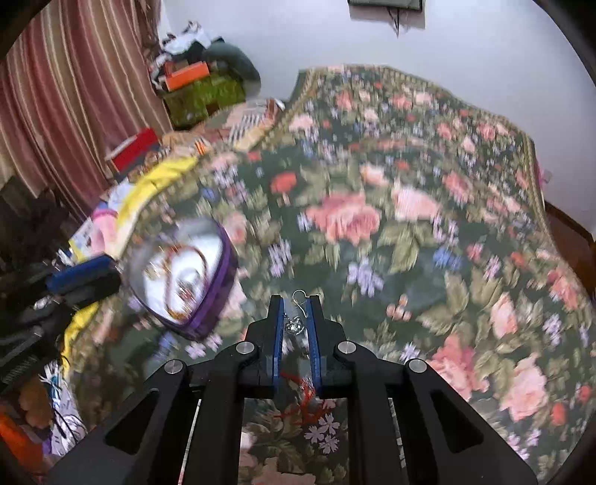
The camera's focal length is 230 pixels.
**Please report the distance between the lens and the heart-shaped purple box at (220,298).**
About 17.3 cm.

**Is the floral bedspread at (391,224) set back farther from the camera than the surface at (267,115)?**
No.

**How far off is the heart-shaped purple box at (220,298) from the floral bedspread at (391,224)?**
About 15.3 cm.

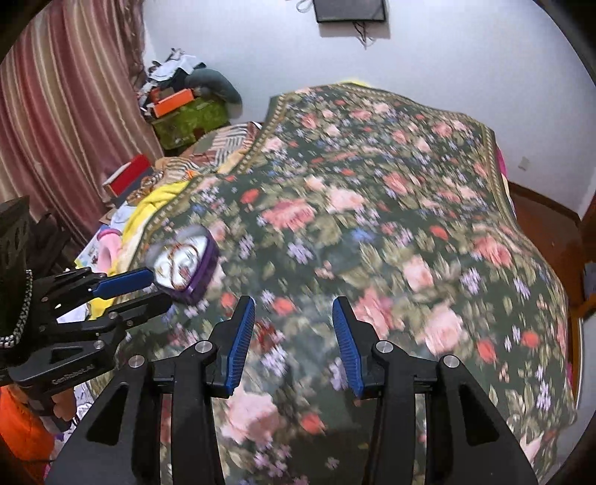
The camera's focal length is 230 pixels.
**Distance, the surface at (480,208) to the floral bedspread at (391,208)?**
About 28.6 cm.

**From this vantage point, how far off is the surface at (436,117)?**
About 51.0 cm.

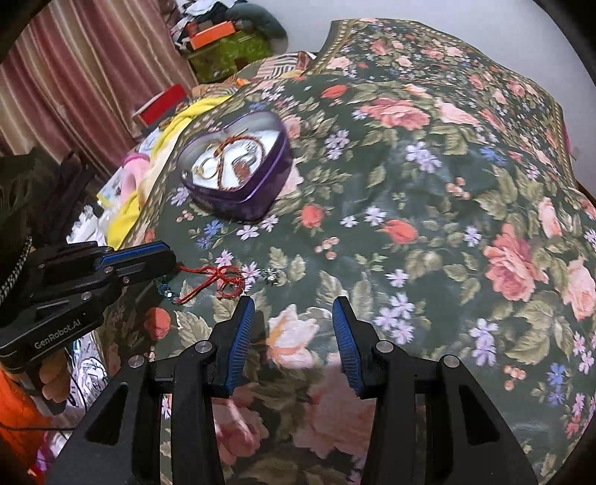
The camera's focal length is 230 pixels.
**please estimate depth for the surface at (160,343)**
About 12.8 cm.

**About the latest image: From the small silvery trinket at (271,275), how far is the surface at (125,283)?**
About 9.2 cm.

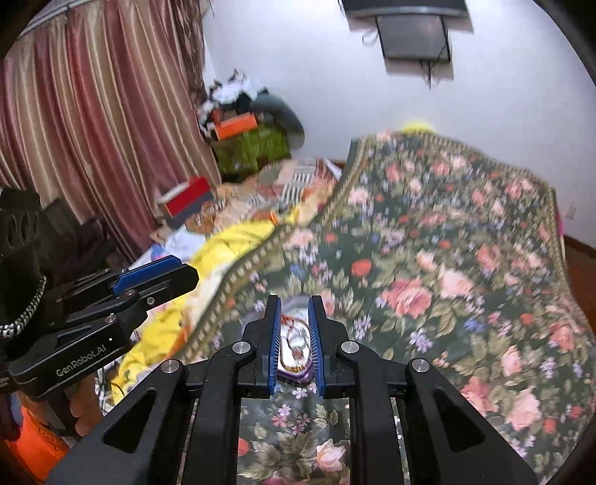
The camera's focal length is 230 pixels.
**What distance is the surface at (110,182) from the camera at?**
About 117.8 cm.

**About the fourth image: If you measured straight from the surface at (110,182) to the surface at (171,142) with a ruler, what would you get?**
About 55.6 cm.

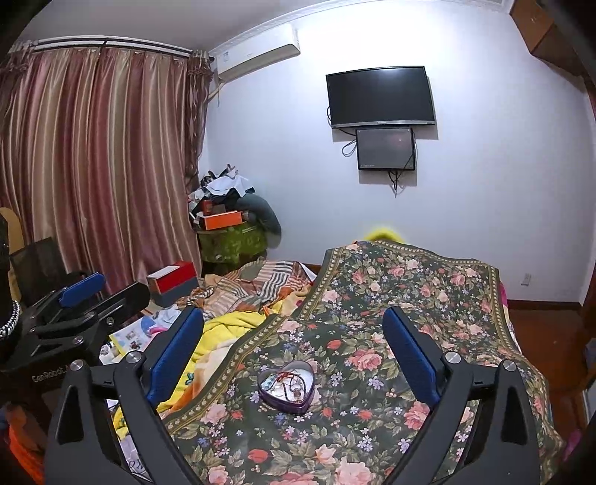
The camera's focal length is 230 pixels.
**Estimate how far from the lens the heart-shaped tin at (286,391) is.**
About 32.6 cm.

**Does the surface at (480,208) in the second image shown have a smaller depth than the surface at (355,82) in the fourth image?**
Yes.

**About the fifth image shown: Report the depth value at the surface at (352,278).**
About 78.8 cm.

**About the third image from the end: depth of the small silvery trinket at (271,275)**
About 14.4 cm.

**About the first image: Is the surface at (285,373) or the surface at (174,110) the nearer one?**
The surface at (285,373).

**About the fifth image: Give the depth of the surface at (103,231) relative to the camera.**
About 124.9 cm.

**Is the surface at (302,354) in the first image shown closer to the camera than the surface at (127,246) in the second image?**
Yes.

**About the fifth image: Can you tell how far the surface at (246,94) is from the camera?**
About 174.7 cm.

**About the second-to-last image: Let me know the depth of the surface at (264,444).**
About 16.7 cm.

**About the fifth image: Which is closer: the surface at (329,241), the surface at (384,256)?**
The surface at (384,256).

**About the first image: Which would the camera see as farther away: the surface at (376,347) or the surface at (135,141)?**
The surface at (135,141).

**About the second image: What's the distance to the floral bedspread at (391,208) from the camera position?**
About 28.8 cm.

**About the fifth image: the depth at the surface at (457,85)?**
About 94.0 cm.

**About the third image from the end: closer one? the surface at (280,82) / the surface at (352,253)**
The surface at (352,253).

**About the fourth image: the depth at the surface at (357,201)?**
About 53.3 cm.

